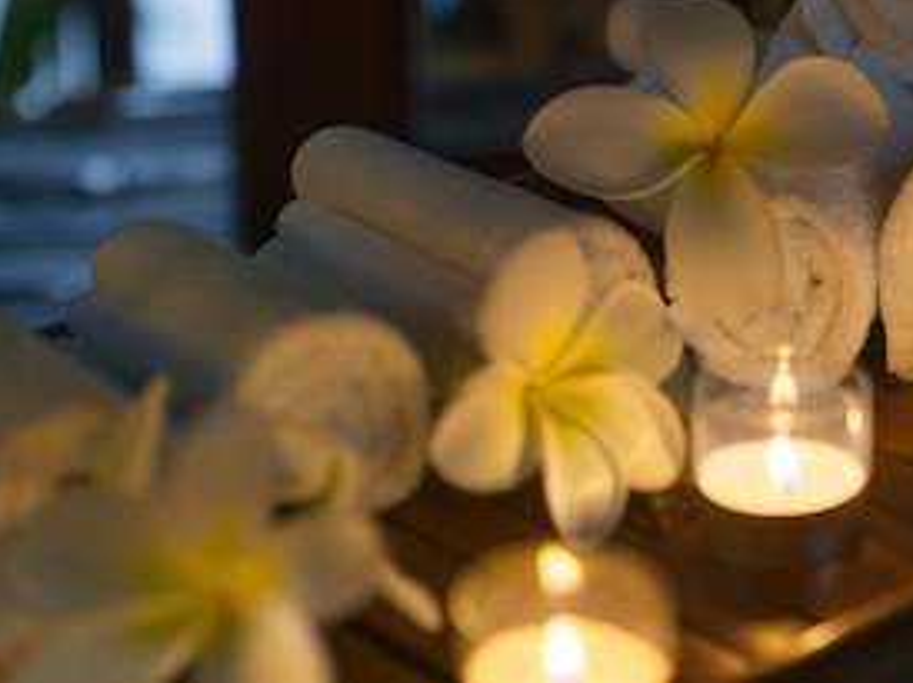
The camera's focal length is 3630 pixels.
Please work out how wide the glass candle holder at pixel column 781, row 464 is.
53 millimetres

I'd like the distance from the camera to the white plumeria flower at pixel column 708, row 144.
961 millimetres

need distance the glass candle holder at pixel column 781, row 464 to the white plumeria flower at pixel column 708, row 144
89 millimetres

